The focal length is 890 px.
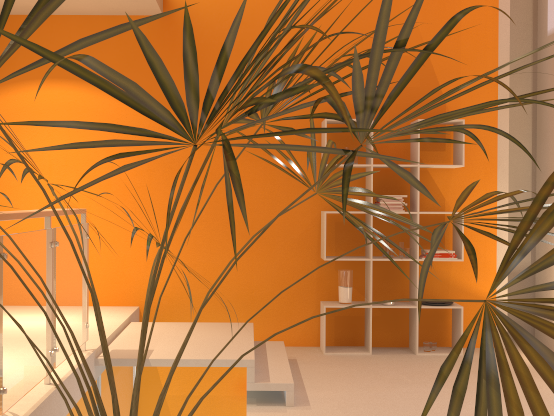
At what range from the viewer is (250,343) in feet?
20.5

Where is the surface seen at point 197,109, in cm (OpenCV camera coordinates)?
(-17, -20, 184)

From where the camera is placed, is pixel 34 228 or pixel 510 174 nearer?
pixel 34 228

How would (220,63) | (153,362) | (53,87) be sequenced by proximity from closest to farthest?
(220,63)
(153,362)
(53,87)

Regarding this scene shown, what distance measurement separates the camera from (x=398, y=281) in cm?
796

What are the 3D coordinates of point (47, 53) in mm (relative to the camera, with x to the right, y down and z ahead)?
(-397, -267, 1519)

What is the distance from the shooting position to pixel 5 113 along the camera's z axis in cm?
783

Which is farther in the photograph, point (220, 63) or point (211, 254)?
point (211, 254)

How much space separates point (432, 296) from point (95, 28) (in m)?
3.84

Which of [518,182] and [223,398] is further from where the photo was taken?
[518,182]

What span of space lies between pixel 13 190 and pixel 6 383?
4452mm

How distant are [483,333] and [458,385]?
0.13 m

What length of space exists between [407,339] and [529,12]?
10.8 ft

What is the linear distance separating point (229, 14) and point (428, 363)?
3.47 metres

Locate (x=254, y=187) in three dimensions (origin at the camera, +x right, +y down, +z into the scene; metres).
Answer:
(-0.20, -0.18, 7.91)

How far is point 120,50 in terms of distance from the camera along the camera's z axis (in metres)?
7.86

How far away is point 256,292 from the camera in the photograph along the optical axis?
792 cm

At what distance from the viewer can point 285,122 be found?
792cm

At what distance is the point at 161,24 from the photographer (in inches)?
310

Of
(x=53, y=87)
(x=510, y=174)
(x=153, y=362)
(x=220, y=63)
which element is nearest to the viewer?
(x=220, y=63)

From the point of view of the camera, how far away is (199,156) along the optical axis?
7.89 m

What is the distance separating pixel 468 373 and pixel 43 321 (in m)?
2.96

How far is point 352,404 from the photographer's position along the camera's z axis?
18.8ft
